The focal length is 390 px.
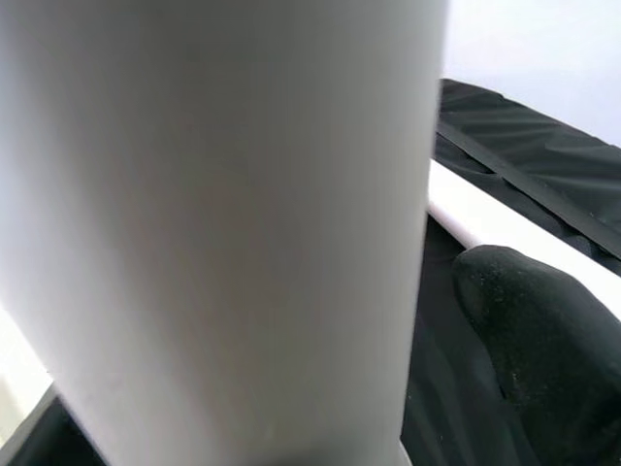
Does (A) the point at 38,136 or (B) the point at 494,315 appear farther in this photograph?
(B) the point at 494,315

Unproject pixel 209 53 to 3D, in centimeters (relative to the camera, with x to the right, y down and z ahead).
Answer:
(-1.1, -1.9, 4.3)

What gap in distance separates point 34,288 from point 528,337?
7.8 centimetres

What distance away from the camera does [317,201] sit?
52mm

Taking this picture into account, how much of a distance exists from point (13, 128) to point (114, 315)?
0.025 meters

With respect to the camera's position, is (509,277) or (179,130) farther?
(509,277)

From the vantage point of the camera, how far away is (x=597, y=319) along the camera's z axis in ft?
0.193

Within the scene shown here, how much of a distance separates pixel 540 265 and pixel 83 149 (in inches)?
3.05

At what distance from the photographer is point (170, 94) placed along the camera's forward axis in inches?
1.70

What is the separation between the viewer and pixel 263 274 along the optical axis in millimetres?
52

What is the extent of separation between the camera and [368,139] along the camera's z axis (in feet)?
0.176

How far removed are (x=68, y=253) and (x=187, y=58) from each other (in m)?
0.028

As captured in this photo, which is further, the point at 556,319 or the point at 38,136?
the point at 556,319

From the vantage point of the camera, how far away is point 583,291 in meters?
0.068

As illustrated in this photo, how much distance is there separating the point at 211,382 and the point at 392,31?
5.6 cm

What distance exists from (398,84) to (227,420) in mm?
73

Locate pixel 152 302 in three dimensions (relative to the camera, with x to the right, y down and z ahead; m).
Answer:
(-0.020, 0.010, 0.050)

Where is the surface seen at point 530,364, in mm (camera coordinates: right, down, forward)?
(38, 24, 67)

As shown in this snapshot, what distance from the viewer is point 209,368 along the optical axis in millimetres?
56

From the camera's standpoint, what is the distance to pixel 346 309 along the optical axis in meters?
0.060

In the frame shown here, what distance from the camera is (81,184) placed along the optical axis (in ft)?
0.148
